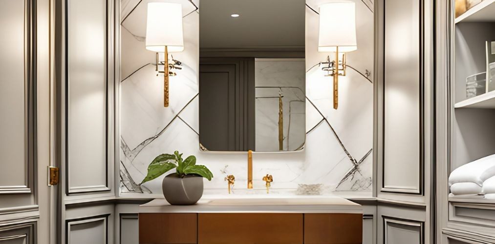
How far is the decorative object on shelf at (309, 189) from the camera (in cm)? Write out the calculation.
Endpoints: (296, 189), (322, 189)
Physical size ≈ 16.0 cm
Size in the image = 322 - 296 = 26 px
Focal length ≈ 500 px
Distance = focal length * physical size / size in the image = 500 * 16.0 / 26 = 307.7 cm
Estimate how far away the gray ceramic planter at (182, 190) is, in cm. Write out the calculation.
Endpoints: (161, 188), (203, 188)
Physical size ≈ 22.1 cm
Size in the image = 203 - 161 = 42 px
Distance = focal length * physical size / size in the image = 500 * 22.1 / 42 = 263.1 cm
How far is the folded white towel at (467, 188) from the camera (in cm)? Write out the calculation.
Endpoints: (449, 189), (481, 188)
Physical size ≈ 13.7 cm
Size in the image = sqrt((481 - 449)^2 + (189 - 188)^2) = 32 px
Distance = focal length * physical size / size in the image = 500 * 13.7 / 32 = 214.1 cm
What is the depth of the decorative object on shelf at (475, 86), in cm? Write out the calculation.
Endpoints: (485, 71), (467, 98)
Physical size ≈ 14.4 cm
Size in the image = sqrt((485 - 467)^2 + (98 - 71)^2) = 32 px
Distance = focal length * physical size / size in the image = 500 * 14.4 / 32 = 225.0 cm
